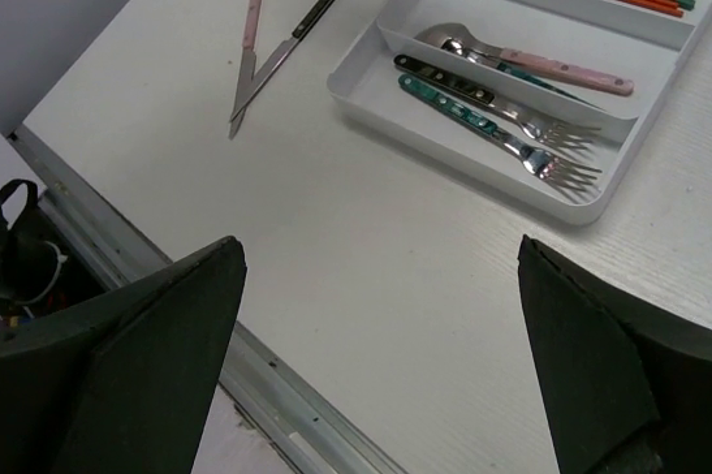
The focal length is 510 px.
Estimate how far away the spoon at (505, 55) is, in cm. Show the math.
Real span ~ 19.9 cm
Endpoints: (425, 28), (625, 96)
Apparent span = sqrt((625 - 425)**2 + (96 - 28)**2) = 211 px
Distance = focal length * real span / apparent span = 510 * 19.9 / 211 = 48.1 cm
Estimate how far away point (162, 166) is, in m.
0.56
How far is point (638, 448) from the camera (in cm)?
7.5
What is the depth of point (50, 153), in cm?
64.1
